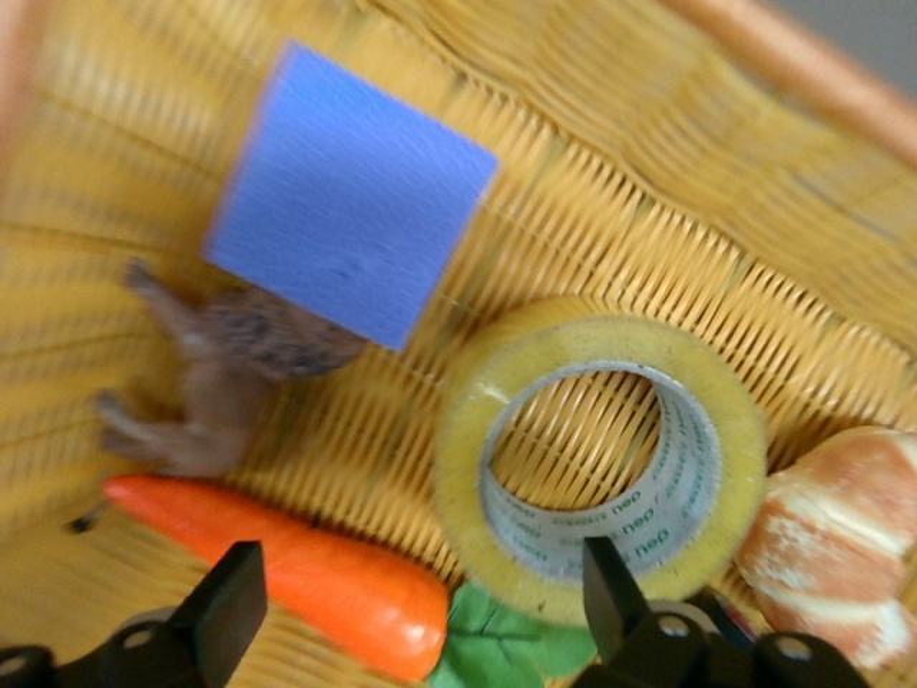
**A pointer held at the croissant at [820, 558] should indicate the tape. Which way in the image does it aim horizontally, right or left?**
left

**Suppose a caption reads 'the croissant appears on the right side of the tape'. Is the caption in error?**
no

